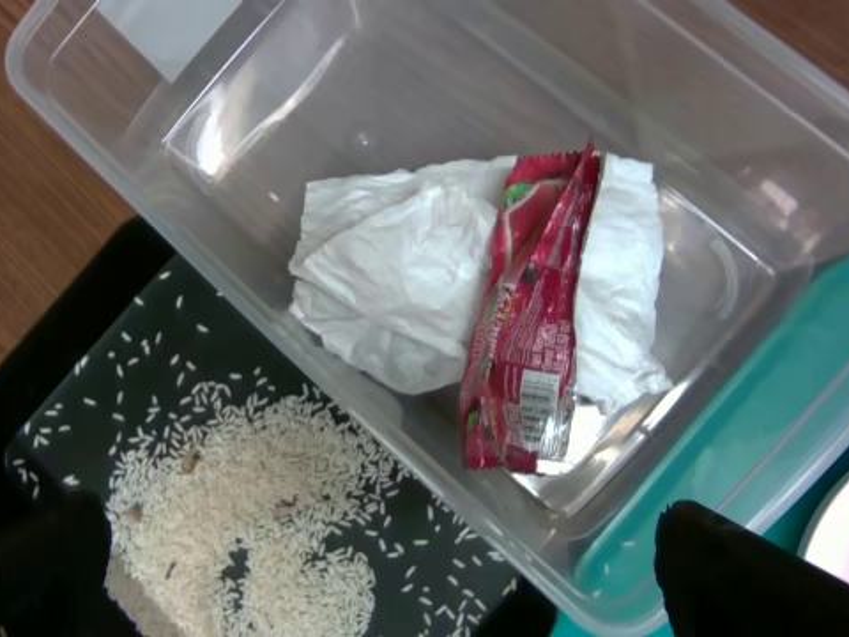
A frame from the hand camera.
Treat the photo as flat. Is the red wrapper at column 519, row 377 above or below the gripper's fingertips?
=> above
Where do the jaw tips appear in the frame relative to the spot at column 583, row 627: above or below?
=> above
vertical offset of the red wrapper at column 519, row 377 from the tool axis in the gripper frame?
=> down 5.5 centimeters
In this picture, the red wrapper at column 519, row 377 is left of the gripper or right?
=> right
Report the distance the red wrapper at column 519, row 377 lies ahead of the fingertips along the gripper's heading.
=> about 13.5 centimeters
